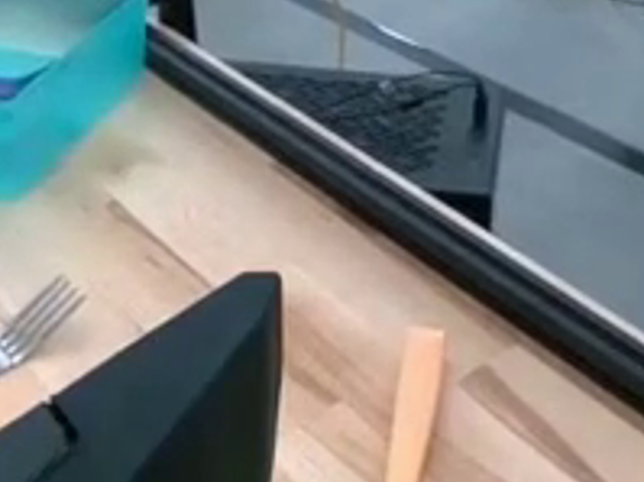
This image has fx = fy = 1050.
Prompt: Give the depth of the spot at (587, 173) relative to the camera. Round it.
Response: Approximately 2.17 m.

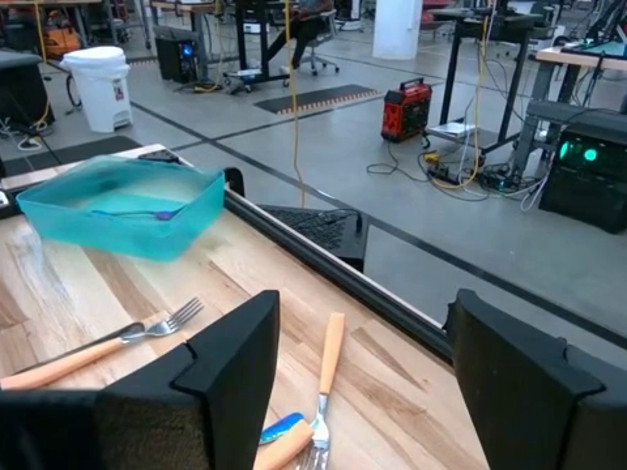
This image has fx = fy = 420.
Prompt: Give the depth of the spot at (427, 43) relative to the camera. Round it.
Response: Approximately 6.19 m.

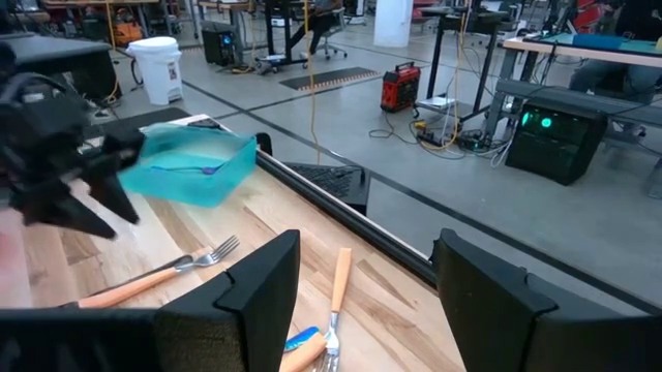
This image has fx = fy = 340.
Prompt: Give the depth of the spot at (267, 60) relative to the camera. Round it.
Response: Approximately 4.82 m.

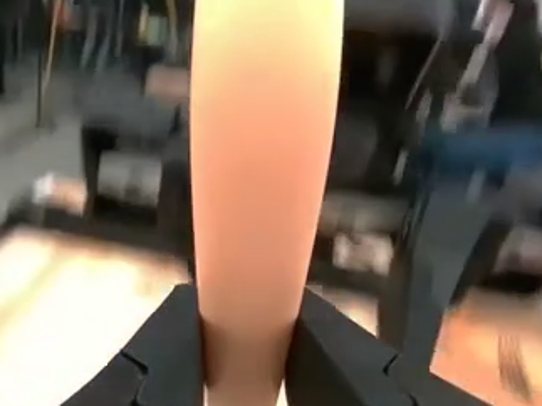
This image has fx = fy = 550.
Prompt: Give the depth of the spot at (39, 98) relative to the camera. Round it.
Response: Approximately 4.17 m.

